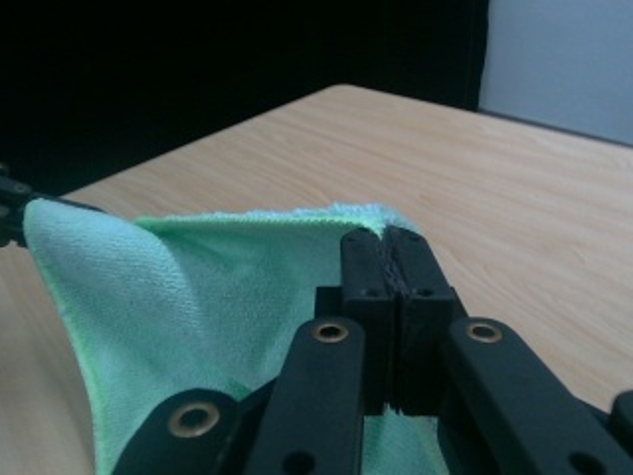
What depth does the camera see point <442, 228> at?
36.9 cm
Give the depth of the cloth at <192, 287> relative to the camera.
18.2 cm
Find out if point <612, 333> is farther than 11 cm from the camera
Yes
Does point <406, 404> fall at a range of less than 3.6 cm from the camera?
No
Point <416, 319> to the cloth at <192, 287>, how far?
12.7 cm
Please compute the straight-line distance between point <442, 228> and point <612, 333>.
15.1 cm
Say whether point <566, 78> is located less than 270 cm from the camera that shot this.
Yes
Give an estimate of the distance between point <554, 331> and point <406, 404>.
23.3 cm
